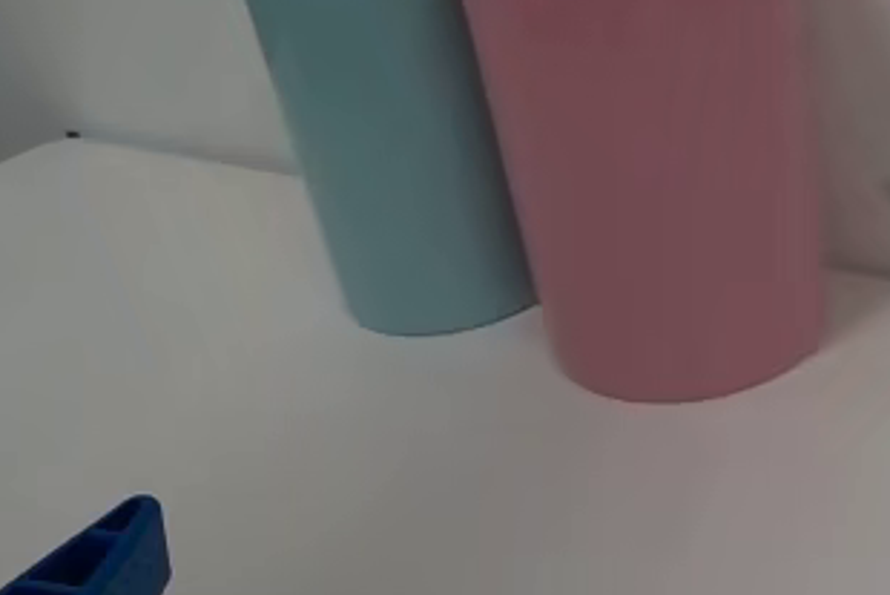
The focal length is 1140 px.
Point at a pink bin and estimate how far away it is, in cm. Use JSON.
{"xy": [647, 90], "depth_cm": 47.6}
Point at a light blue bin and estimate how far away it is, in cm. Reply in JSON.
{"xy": [366, 47], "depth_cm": 56.9}
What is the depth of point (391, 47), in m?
0.57
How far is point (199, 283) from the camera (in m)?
0.76
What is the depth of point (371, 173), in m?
0.61
